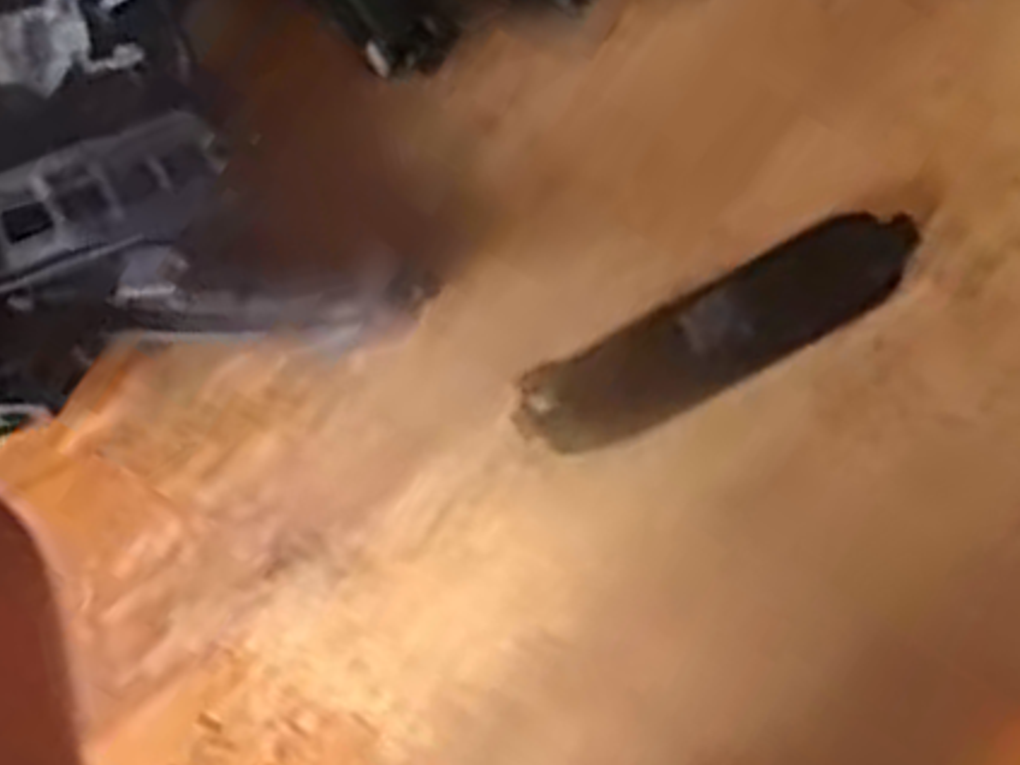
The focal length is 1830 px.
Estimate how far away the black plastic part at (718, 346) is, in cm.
31.5
